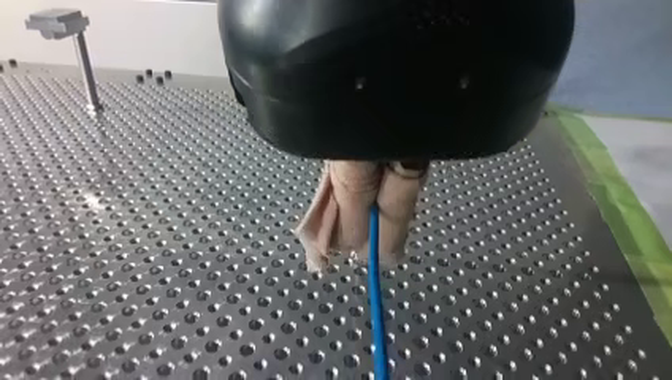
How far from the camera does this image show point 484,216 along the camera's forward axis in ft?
1.353

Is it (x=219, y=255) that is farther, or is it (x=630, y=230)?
(x=630, y=230)

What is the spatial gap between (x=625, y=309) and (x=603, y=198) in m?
0.159

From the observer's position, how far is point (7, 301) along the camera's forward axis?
303mm

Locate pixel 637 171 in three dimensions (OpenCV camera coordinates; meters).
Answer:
(0.310, -0.035, 0.505)

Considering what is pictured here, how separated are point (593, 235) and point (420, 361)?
0.692ft

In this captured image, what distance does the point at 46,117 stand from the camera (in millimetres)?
559

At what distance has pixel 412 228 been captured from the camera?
0.395m

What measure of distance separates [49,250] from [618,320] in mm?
393

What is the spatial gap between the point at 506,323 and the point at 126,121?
1.537 feet

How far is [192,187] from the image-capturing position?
0.436 meters

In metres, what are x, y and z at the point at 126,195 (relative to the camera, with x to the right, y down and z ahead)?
(-0.186, -0.008, 0.418)

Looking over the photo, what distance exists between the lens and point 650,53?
835mm

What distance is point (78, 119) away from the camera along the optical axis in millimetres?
560

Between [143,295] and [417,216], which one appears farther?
[417,216]

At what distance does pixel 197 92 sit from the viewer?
0.654 metres

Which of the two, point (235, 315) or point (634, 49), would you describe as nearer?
point (235, 315)

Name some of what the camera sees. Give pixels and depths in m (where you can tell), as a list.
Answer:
- perforated table (157, 238): 0.367 m
- thin blue cable (376, 315)
